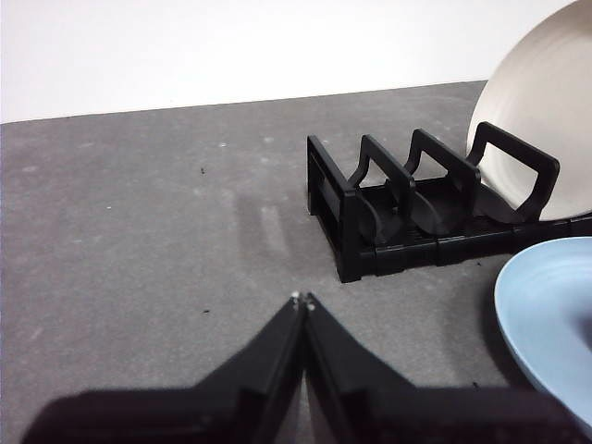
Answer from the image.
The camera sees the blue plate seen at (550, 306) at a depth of 29.5 cm.
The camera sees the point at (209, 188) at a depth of 46.4 cm.
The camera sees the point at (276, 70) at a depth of 73.2 cm.
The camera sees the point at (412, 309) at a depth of 29.9 cm.
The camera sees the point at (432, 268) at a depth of 33.7 cm.
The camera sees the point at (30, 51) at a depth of 63.6 cm.
